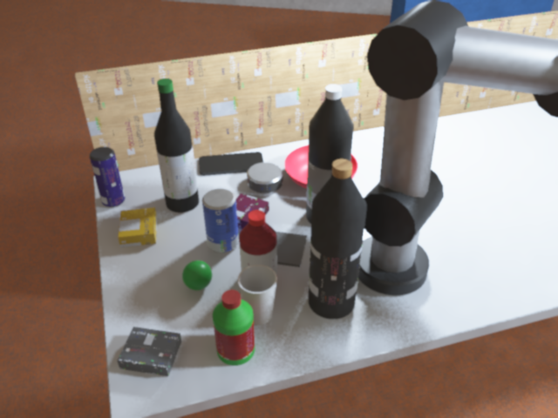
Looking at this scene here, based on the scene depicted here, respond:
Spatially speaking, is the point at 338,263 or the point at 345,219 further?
the point at 338,263

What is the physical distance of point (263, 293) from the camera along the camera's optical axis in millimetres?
939

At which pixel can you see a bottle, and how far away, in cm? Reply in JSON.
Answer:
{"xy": [175, 153], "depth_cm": 114.8}

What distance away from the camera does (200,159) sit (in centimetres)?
139.4

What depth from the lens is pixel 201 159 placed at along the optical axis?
1.393 m

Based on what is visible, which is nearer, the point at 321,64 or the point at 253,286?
the point at 253,286

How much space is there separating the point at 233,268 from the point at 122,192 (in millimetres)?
339

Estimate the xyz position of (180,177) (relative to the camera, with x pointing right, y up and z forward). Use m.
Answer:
(-0.209, 0.068, 1.187)

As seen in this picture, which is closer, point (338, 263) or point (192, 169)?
point (338, 263)

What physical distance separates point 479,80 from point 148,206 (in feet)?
2.496

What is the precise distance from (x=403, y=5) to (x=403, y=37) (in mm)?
1890

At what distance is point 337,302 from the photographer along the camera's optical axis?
983mm

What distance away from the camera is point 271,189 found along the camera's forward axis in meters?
1.290

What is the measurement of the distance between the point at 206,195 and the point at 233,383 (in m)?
0.370

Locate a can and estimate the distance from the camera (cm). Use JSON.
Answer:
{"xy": [221, 219], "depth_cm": 108.6}

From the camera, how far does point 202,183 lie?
1.332 m

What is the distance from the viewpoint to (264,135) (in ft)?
5.936

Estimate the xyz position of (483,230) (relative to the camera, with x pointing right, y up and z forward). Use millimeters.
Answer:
(438, -46, 1196)

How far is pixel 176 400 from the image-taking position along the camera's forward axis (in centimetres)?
88.8

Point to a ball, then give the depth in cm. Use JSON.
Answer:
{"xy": [197, 275], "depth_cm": 103.2}
